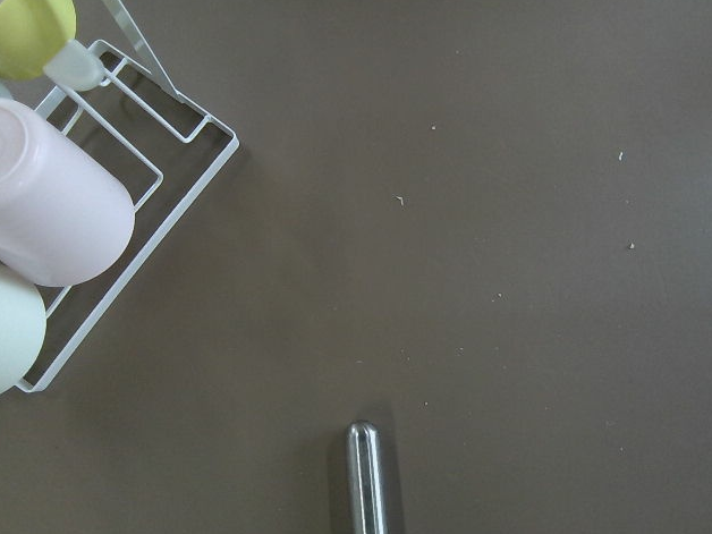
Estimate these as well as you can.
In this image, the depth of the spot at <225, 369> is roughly 0.372 meters.
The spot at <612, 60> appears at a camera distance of 0.423 meters.
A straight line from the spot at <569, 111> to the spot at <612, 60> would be 0.059 meters long.
